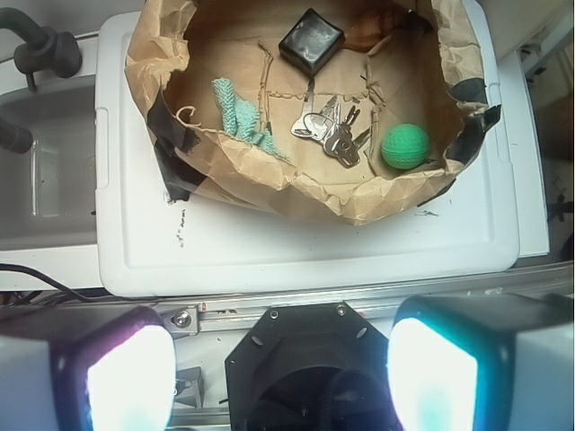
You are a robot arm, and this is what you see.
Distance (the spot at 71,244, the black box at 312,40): 12.2 inches.
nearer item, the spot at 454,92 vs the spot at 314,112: The spot at 454,92.
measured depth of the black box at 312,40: 10.7 inches.
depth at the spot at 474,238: 11.0 inches.
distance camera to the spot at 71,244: 11.4 inches.
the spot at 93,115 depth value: 11.6 inches.
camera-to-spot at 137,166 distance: 11.4 inches.
